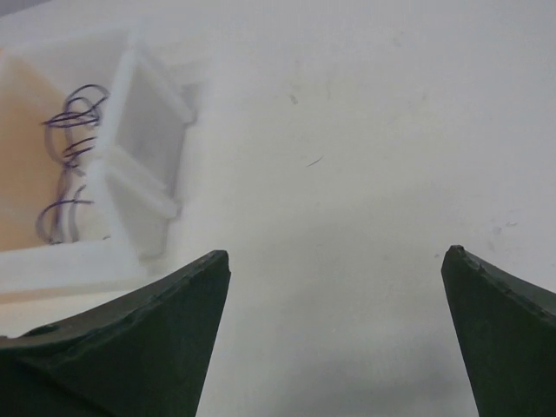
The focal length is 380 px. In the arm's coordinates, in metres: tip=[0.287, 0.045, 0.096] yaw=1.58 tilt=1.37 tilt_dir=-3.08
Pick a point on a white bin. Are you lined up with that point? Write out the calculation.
White bin: pixel (40, 69)
Spot straight below the gripper: (364, 302)
Error right in the picture ≈ -0.243 m
Error up in the picture ≈ 0.180 m
Picture right, in the arm's axes = (cos(yaw), sin(yaw)) = (cos(1.58), sin(1.58)) = (-0.009, 1.000)
Picture up, in the arm's axes = (-sin(yaw), cos(yaw)) = (-1.000, -0.009)
Move = error right × picture right + error up × picture up = -0.243 × (-0.009, 1.000) + 0.180 × (-1.000, -0.009) = (-0.178, -0.245) m
Target = tip + move = (0.287, 0.045) + (-0.178, -0.245) = (0.109, -0.200) m
Length of the move = √((-0.178)² + (-0.245)²) = 0.303 m
Lined up (within 0.02 m)? 0.303 ≥ 0.02, so no
